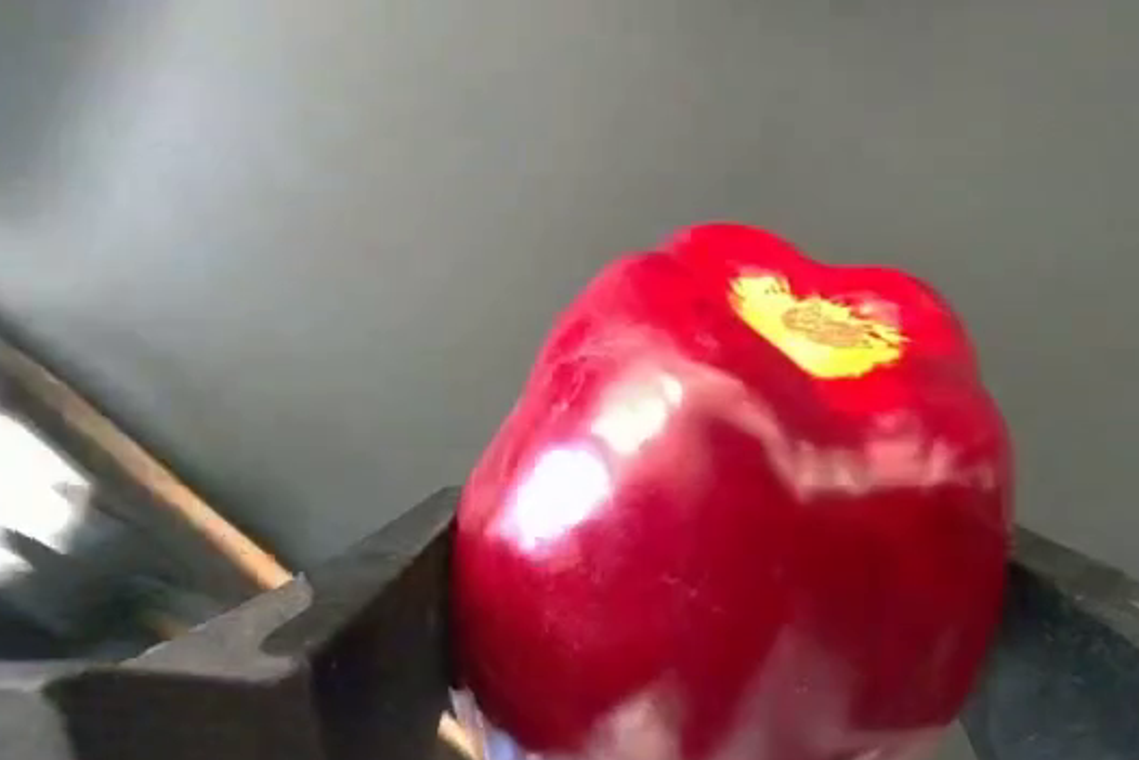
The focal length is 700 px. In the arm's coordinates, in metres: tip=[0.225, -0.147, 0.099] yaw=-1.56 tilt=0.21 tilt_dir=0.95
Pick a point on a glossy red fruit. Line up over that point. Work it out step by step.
Glossy red fruit: pixel (735, 503)
Spot straight below the gripper: (692, 517)
Offset right in the image ≈ 0.007 m
Offset up in the image ≈ 0.020 m
Image right, in the arm's axes = (cos(yaw), sin(yaw)) = (cos(-1.56), sin(-1.56)) = (0.011, -1.000)
Image up, in the arm's axes = (-sin(yaw), cos(yaw)) = (1.000, 0.011)
Move = offset right * image right + offset up * image up = 0.007 * (0.011, -1.000) + 0.020 * (1.000, 0.011) = (0.020, -0.007) m
Goal = tip + move = (0.225, -0.147) + (0.020, -0.007) = (0.245, -0.154) m
Length of the move = sqrt(0.020^2 + (-0.007)^2) = 0.021 m
Already lined up (within 0.02 m)? 0.021 >= 0.02, so no
